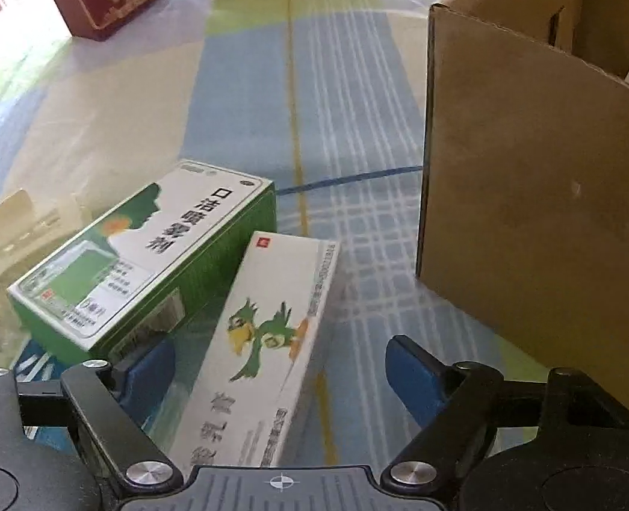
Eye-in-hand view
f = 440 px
- Okay, the white parrot-printed carton at (264, 349) versus the cardboard box at (583, 204): which one's closer to the camera?
= cardboard box
- What's the camera depth reading for pixel (382, 300) in cm? Number only.
= 19.1
- Find the real distance, not the image one, between the white parrot-printed carton at (264, 349) and the cardboard box at (583, 204). Measure in cm. Number only.
= 11.4
- depth of pixel (163, 103)
Measure in cm. Number only.
= 28.3
- So how far away from us is pixel (443, 469) in this picture in cm? Number only.
= 6.1
- From the viewpoint of this shot, is pixel (174, 231) under 10 cm away? True or false?
= false
- Can you tell me which is farther away, pixel (3, 33) or pixel (505, 125)?
= pixel (3, 33)
- Camera-to-pixel (296, 245) range in cm? Number only.
= 18.2
